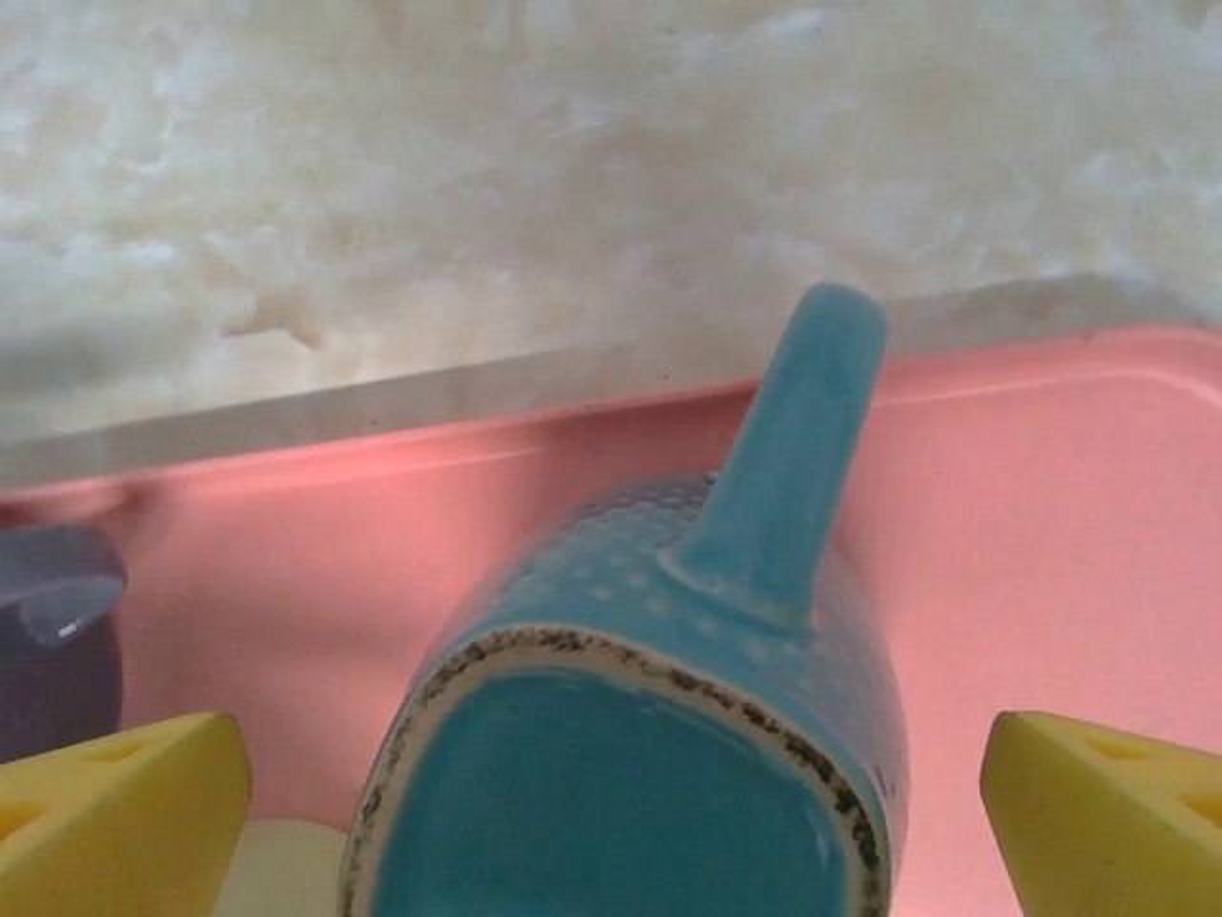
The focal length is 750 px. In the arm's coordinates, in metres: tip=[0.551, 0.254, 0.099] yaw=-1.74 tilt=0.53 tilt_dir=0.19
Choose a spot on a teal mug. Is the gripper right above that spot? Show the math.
Teal mug: pixel (650, 765)
Going straight down, the gripper lands at: (616, 750)
Error right in the picture ~ 0.007 m
Error up in the picture ~ 0.006 m
Picture right, in the arm's axes = (cos(yaw), sin(yaw)) = (cos(-1.74), sin(-1.74)) = (-0.168, -0.986)
Picture up, in the arm's axes = (-sin(yaw), cos(yaw)) = (0.986, -0.168)
Move = error right * picture right + error up * picture up = 0.007 * (-0.168, -0.986) + 0.006 * (0.986, -0.168) = (0.005, -0.008) m
Target = tip + move = (0.551, 0.254) + (0.005, -0.008) = (0.556, 0.246) m
Distance to move = sqrt(0.005**2 + (-0.008)**2) = 0.009 m
Lined up (within 0.02 m)? 0.009 < 0.02, so yes
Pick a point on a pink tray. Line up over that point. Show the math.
Pink tray: pixel (1070, 499)
Going straight down, the gripper lands at: (616, 750)
Error right in the picture ~ 0.082 m
Error up in the picture ~ 0.030 m
Picture right, in the arm's axes = (cos(yaw), sin(yaw)) = (cos(-1.74), sin(-1.74)) = (-0.168, -0.986)
Picture up, in the arm's axes = (-sin(yaw), cos(yaw)) = (0.986, -0.168)
Move = error right * picture right + error up * picture up = 0.082 * (-0.168, -0.986) + 0.030 * (0.986, -0.168) = (0.016, -0.086) m
Target = tip + move = (0.551, 0.254) + (0.016, -0.086) = (0.567, 0.168) m
Distance to move = sqrt(0.016**2 + (-0.086)**2) = 0.087 m
Lined up before the move (within 0.02 m)? 0.087 >= 0.02, so no
